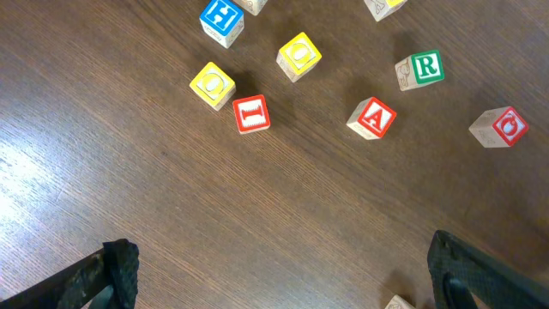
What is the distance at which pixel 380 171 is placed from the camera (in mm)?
299

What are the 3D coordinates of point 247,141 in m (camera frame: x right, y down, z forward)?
(-0.029, -0.014, 0.287)

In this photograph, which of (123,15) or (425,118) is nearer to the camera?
(123,15)

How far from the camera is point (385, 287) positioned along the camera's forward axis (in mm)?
300

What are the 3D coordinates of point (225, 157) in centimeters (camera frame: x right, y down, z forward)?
(-5.1, 0.2, 28.6)

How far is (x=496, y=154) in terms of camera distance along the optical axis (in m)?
0.310

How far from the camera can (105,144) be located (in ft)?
0.904

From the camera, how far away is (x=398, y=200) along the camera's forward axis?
30.1 cm

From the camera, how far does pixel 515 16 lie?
312mm

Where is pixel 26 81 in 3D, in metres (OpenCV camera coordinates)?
(-0.243, -0.071, 0.269)

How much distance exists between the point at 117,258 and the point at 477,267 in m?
0.096

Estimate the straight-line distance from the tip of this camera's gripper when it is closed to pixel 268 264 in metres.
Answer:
0.210

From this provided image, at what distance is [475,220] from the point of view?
1.010 feet

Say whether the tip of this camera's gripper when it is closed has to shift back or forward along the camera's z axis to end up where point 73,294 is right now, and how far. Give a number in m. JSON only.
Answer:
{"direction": "back", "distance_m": 0.030}

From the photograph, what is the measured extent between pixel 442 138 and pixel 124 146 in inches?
13.22

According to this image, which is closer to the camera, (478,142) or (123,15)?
(123,15)

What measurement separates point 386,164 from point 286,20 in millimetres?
186

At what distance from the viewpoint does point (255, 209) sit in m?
0.288

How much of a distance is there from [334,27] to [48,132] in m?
0.308

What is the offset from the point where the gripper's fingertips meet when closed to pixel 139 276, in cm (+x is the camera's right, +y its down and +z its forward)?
(-4.3, 0.5, -0.6)

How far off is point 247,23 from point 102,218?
0.246 m

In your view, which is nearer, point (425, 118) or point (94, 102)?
point (94, 102)

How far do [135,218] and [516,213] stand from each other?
41.6cm

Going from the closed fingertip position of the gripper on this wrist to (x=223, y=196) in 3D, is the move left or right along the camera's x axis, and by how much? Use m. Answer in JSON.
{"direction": "left", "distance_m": 0.052}

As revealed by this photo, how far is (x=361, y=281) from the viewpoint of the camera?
0.298m
